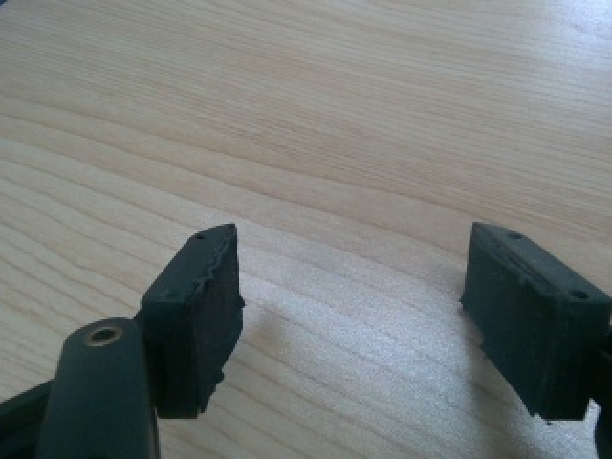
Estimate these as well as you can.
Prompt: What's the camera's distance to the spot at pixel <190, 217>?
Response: The depth is 0.139 m.

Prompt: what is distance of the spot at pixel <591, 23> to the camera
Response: Close to 0.158 m.

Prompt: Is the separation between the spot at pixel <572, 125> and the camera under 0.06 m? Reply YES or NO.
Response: NO

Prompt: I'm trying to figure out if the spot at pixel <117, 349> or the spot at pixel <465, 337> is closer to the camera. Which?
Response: The spot at pixel <117, 349> is the nearer one.

